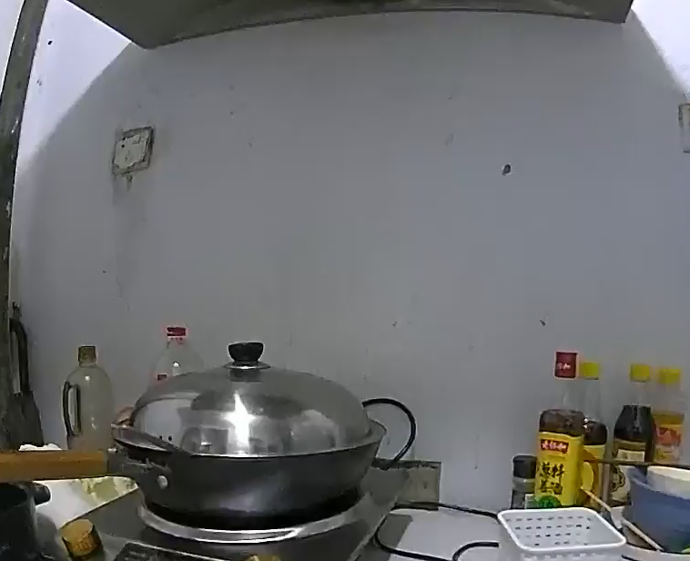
What depth would a depth sensor at the camera report for the surface at (184, 264)? Approx. 98.5 centimeters.
Okay, how far behind the surface at (86, 536) does the surface at (538, 37) sit? Approx. 36.7 centimeters.
the depth at the surface at (121, 382)? Approx. 100.8 centimeters.
Which is the more distant of the surface at (617, 323) and the surface at (328, 69)? The surface at (328, 69).
Where along the depth axis is the surface at (422, 159), counting from the camera? Approx. 88.2 centimeters.
